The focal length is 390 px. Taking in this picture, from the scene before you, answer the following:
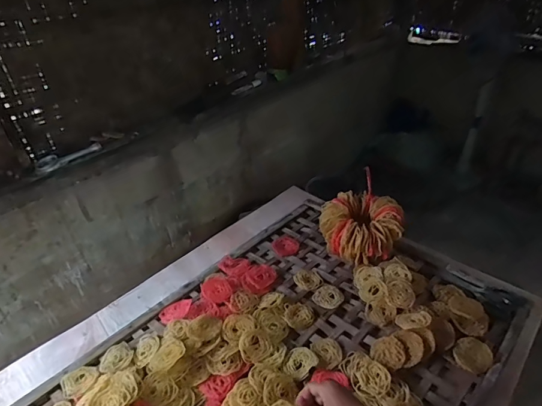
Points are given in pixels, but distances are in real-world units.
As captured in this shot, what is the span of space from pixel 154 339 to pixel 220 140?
1025 millimetres

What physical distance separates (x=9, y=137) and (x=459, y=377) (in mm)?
1272

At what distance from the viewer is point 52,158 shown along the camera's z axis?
121.3cm

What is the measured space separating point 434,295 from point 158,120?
1.100 meters

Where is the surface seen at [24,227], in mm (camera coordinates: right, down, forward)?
(-706, 70, 1170)

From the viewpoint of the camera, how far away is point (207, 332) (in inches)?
30.09

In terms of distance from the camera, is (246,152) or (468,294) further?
(246,152)

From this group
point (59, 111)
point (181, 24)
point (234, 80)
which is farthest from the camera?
point (234, 80)

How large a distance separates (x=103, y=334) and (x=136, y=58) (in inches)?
35.47

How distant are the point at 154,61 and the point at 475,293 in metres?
1.212

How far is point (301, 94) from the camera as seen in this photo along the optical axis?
207.6 cm

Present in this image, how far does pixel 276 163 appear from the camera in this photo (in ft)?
6.445

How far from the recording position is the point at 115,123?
134.1 cm

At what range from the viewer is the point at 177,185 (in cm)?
153.5

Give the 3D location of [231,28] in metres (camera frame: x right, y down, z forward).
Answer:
(-0.152, -0.682, 1.520)

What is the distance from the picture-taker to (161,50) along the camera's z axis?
4.438 ft

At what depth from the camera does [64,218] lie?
124.1 cm

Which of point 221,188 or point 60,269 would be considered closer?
point 60,269

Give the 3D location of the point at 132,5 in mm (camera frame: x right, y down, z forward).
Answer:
(-429, -619, 1242)

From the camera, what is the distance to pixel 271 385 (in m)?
0.686

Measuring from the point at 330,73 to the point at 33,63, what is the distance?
4.367 feet

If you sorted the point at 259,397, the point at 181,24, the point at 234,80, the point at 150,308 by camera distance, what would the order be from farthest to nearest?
the point at 234,80 > the point at 181,24 > the point at 150,308 > the point at 259,397

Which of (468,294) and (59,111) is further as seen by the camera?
(59,111)
